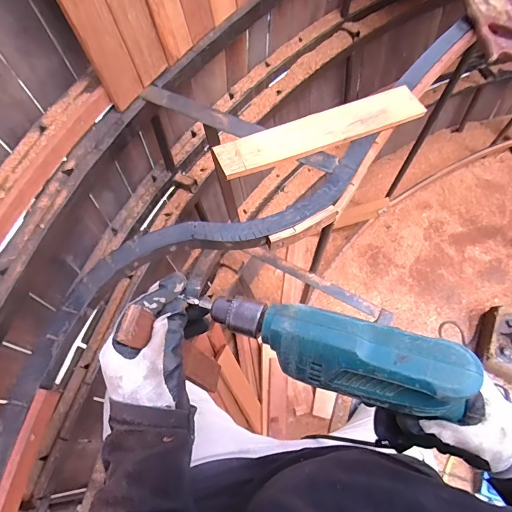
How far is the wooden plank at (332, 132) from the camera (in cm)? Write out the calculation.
Edge pixels: (220, 164), (418, 99)
Actual size ≈ 32.0 cm
Size in the image = √((418 - 220)² + (164 - 99)²) = 208 px
Focal length ≈ 380 px
Distance from the camera = focal length · actual size / size in the image = 380 · 32.0 / 208 = 58.5 cm
